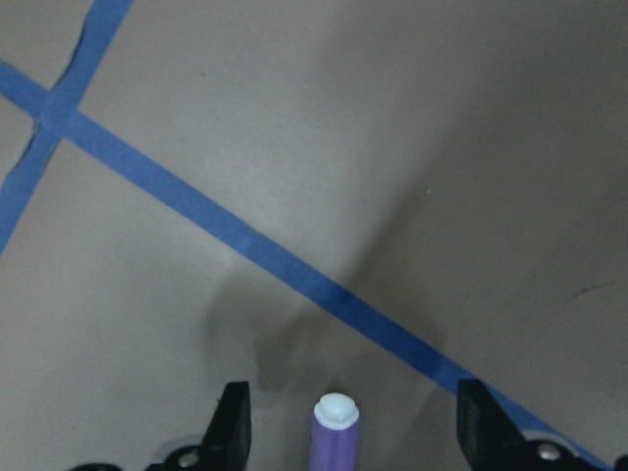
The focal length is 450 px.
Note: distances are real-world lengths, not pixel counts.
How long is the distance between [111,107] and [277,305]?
8.3 centimetres

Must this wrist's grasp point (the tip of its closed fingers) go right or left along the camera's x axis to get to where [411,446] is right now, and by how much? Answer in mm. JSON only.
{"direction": "right", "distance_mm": 22}

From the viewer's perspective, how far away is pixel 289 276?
0.501ft

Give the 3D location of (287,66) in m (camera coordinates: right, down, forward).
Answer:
(-0.009, -0.052, 0.137)

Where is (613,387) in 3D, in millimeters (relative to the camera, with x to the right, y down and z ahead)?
(102, 51, 156)

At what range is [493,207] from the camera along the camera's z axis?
144 millimetres

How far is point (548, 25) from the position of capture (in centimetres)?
13.1

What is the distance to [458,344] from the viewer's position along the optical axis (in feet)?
0.51

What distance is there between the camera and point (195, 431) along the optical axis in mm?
169

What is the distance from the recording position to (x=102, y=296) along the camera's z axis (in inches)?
6.22

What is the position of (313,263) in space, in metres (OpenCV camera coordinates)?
(-0.001, 0.009, 0.151)

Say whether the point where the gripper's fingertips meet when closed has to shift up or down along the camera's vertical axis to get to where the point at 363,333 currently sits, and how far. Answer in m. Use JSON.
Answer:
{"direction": "up", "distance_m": 0.025}

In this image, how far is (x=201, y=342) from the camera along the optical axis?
6.30 inches

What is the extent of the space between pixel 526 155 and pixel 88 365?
0.17 metres

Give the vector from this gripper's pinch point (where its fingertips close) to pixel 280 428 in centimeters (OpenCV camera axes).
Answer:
(-2.6, 1.2, 0.6)

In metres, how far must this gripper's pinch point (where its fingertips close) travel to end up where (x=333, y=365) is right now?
0.01

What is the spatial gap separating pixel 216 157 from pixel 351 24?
0.06 metres

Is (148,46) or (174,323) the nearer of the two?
(148,46)

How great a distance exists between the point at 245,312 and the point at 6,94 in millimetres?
103

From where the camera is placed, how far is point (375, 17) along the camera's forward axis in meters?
0.13

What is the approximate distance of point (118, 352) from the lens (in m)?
0.16

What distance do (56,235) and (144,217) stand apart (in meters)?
0.03

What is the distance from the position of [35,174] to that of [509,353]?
0.17m
